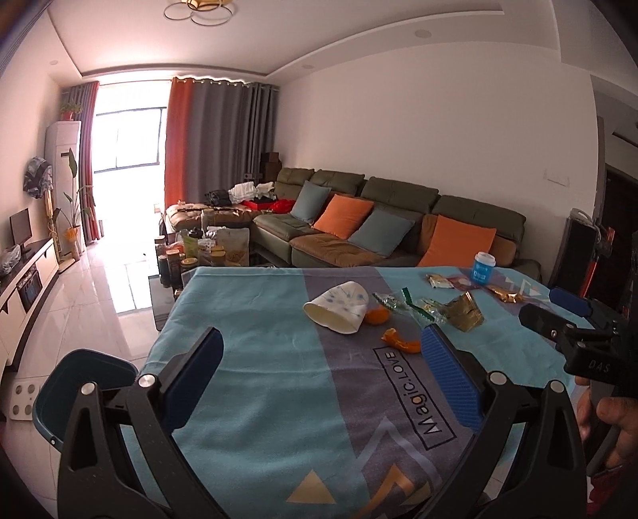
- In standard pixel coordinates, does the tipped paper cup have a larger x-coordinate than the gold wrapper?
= no
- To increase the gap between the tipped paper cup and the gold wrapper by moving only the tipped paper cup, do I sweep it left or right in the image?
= left
